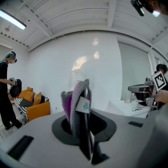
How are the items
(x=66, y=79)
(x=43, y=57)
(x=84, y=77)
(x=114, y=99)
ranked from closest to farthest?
1. (x=84, y=77)
2. (x=114, y=99)
3. (x=66, y=79)
4. (x=43, y=57)

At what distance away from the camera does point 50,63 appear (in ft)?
4.153

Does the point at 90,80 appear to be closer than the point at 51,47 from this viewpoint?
Yes

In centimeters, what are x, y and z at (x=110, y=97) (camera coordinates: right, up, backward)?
(56.8, -29.3, -97.1)

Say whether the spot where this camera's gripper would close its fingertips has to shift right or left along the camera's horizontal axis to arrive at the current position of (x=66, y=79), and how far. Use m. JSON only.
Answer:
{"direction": "left", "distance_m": 0.422}

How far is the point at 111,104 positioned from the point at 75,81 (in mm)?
804

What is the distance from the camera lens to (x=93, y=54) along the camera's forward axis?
1.055 m

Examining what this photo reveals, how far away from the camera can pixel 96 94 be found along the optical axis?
3.357ft

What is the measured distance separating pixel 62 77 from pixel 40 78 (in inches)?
37.09

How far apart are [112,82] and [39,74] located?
2.189 meters

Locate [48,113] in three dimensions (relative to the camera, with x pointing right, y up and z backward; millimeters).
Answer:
(-1048, -868, -1144)

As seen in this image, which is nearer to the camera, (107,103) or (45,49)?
(107,103)

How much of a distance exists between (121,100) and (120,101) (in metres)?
0.178

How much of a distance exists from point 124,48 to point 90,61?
1.199 metres

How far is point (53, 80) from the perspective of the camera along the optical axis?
1.220m

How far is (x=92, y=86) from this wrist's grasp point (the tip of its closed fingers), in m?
0.950

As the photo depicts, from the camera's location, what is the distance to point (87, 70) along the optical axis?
106.8 centimetres

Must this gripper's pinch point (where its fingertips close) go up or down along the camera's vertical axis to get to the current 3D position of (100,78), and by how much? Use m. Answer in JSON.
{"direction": "up", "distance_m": 0.162}

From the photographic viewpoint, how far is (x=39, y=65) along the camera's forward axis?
54.02 inches

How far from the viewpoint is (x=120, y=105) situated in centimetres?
76.3

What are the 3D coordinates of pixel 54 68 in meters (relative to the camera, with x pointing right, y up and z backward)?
(-0.805, 0.425, -1.226)

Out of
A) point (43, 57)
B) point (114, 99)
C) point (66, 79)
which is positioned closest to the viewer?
point (114, 99)

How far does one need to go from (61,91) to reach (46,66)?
96.3cm

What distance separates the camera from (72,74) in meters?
0.699

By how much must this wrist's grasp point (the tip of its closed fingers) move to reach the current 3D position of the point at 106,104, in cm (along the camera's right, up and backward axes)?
(48.9, -38.7, -87.0)

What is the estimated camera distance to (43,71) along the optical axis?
131.4 centimetres

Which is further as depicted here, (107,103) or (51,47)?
(51,47)
